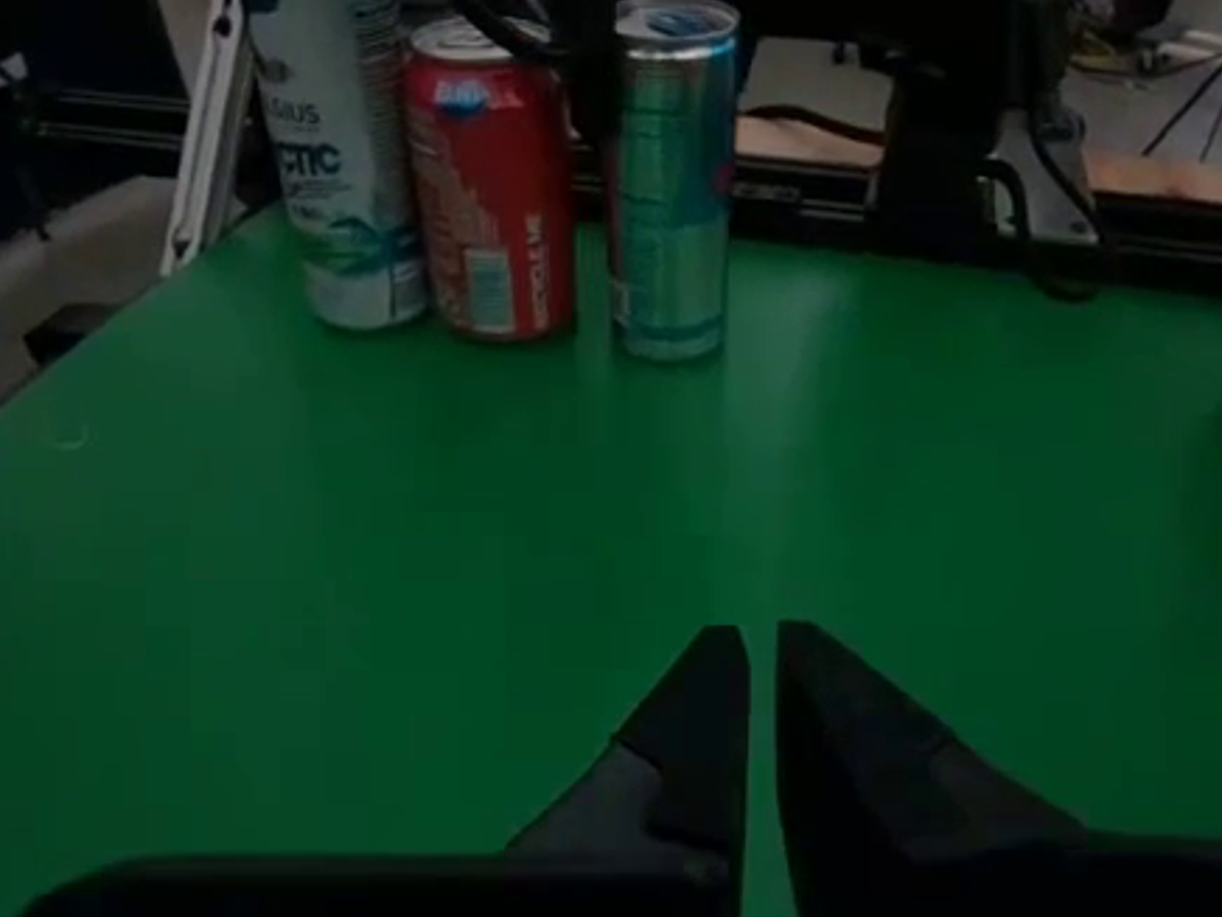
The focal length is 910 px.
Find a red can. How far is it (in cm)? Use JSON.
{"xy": [486, 99], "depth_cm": 33.7}
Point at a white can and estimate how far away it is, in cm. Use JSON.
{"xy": [306, 65], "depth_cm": 33.1}
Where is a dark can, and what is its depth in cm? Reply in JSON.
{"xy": [668, 194], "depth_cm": 34.7}
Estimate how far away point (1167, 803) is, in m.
0.244
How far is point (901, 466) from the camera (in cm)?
34.9
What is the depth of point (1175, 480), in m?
0.342
